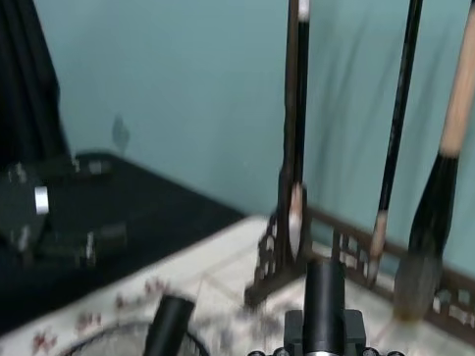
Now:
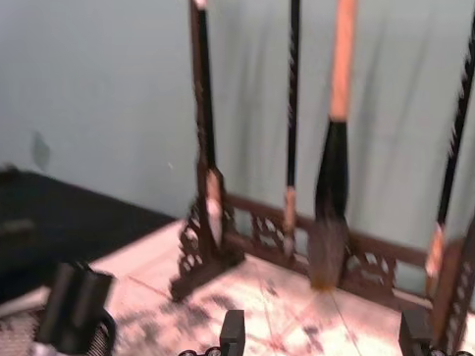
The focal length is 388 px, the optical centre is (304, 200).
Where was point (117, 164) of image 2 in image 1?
[191, 155]
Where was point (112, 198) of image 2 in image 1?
[185, 188]
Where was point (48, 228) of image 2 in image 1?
[127, 216]
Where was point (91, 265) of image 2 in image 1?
[167, 259]
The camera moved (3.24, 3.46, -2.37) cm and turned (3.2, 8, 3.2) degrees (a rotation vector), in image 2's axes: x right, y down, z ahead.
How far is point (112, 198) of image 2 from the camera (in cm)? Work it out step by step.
In image 1: (185, 188)
Lens distortion: small
Corrected for the turn = (185, 188) rotated by (-3.2, -8, -3.2) degrees = (123, 218)
Disparity in y = 218 - 198 = 20 px
Pixels from centre = 218 - 200 = 18 px
Depth = (focal length * move down - pixels from centre * move ahead) / disparity = (388 * 3.46 - 18 * (-2.37)) / 20 = (1342.48 - (-42.66)) / 20 = 1385.14 / 20 = 69.3 cm
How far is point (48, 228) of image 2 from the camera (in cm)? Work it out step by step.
In image 1: (127, 216)
Lens distortion: small
Corrected for the turn = (127, 216) rotated by (-3.2, -8, -3.2) degrees = (57, 252)
Disparity in y = 252 - 228 = 24 px
Pixels from centre = 252 - 200 = 52 px
Depth = (focal length * move down - pixels from centre * move ahead) / disparity = (388 * 3.46 - 52 * (-2.37)) / 24 = (1342.48 - (-123.24)) / 24 = 1465.72 / 24 = 61.1 cm
